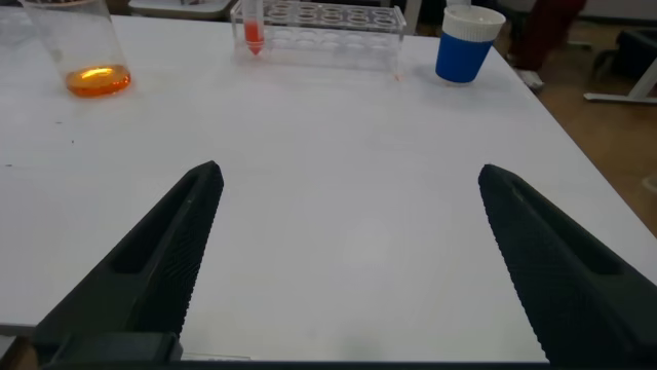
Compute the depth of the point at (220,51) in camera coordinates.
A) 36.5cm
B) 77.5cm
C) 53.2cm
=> C
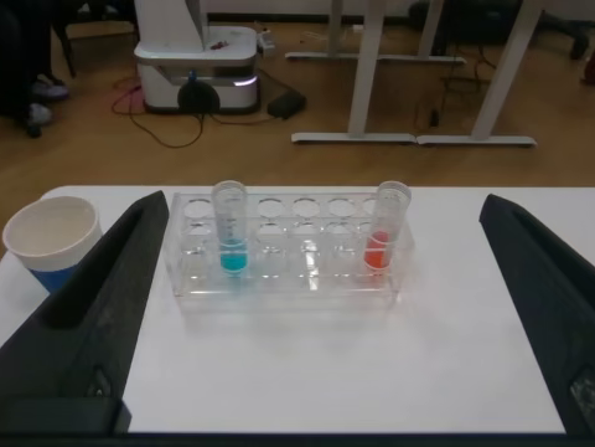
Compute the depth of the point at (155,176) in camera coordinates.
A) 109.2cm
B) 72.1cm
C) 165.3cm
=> C
